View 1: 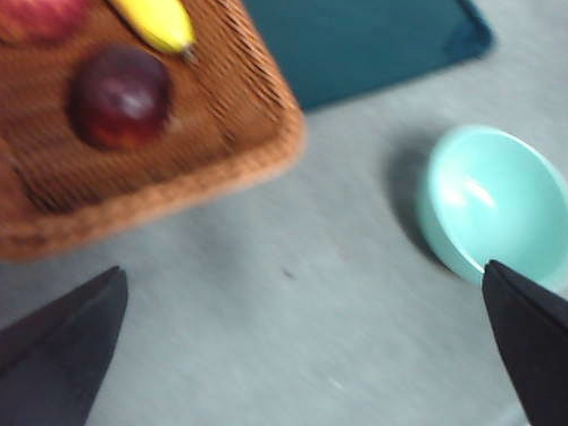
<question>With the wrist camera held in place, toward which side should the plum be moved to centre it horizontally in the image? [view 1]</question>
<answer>right</answer>
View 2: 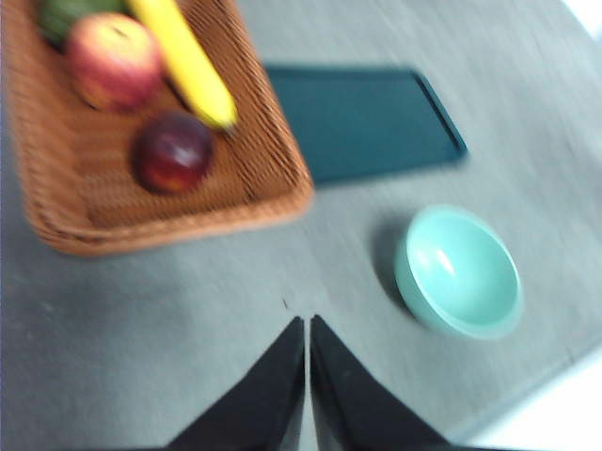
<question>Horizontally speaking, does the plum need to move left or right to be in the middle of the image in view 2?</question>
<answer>right</answer>
